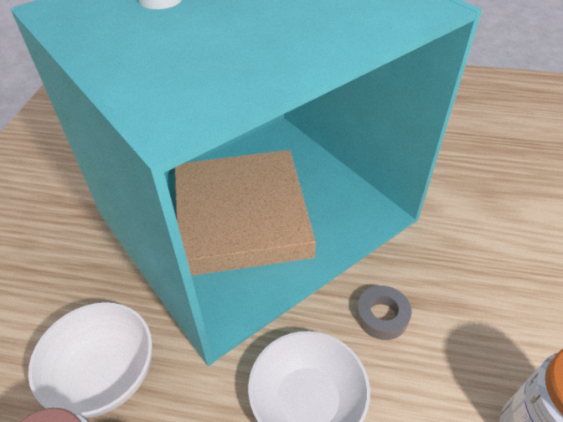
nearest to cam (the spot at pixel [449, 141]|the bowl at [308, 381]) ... bowl at [308, 381]
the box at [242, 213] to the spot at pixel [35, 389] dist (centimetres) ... 29.9
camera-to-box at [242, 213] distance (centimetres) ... 62.5
